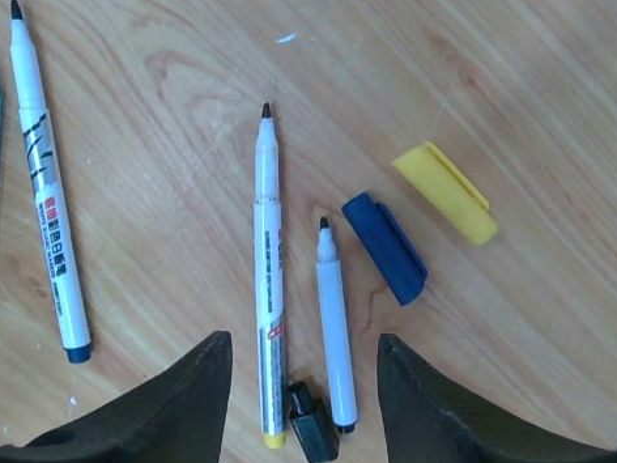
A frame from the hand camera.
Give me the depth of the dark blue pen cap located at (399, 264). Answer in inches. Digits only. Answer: 7.1
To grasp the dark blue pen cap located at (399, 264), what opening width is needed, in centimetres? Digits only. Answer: 1.4
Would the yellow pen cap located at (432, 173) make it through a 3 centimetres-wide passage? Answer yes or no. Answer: yes
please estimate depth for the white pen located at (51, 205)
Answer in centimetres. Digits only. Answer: 18.9
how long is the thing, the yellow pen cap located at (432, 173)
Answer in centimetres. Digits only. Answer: 4.1
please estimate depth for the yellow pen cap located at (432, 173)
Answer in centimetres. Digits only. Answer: 16.9
